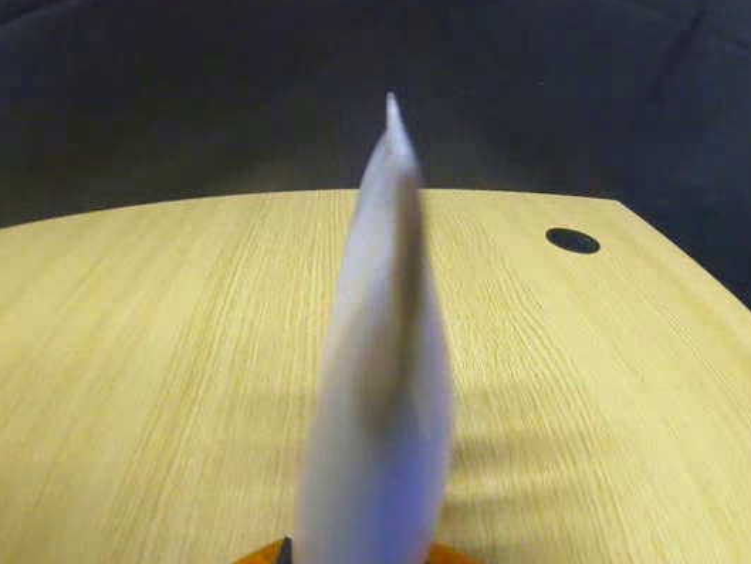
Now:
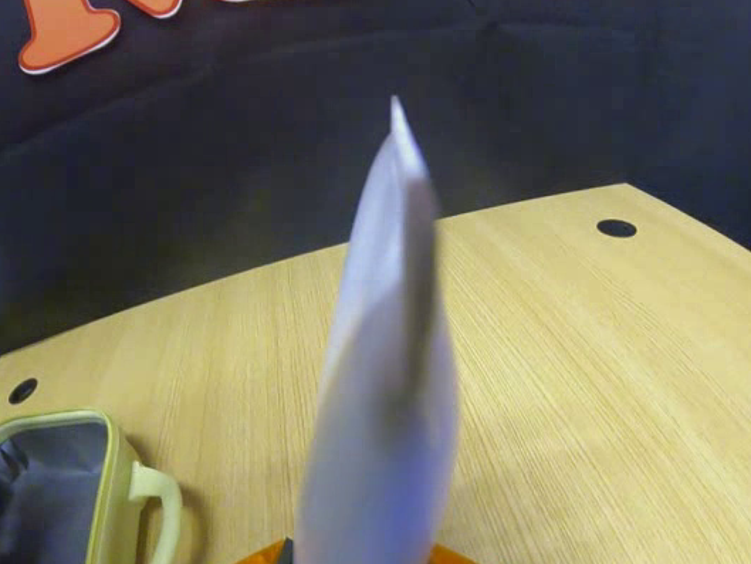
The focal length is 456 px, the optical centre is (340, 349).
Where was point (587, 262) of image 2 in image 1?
[497, 264]
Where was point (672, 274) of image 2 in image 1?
[629, 303]
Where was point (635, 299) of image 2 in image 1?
[538, 325]
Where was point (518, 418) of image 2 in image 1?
[222, 444]
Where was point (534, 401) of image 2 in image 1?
[263, 427]
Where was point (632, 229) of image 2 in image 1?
[593, 245]
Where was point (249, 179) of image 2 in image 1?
[125, 105]
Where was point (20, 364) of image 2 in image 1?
out of view
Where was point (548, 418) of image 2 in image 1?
[263, 459]
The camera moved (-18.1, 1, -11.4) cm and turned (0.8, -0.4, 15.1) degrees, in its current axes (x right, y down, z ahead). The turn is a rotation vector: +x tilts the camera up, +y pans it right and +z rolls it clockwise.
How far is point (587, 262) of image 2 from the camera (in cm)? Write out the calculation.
In image 1: (497, 264)
Lens distortion: too large to triangulate
Depth ≈ 47.1 cm
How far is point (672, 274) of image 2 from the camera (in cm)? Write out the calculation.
In image 1: (629, 303)
Lens distortion: too large to triangulate
Depth ≈ 42.1 cm
